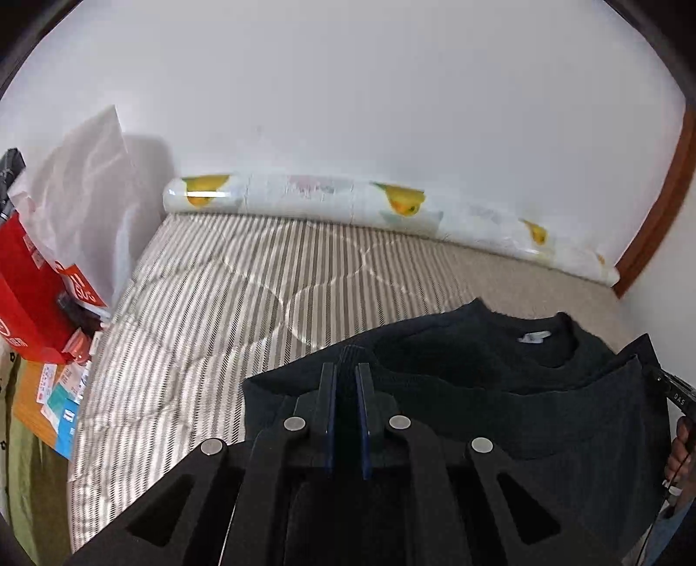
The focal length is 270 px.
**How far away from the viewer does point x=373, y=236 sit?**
around 306 millimetres

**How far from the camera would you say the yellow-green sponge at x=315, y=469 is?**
yellow-green sponge not visible

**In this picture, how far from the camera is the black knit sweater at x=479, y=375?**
around 190 millimetres

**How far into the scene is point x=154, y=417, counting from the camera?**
around 143 millimetres

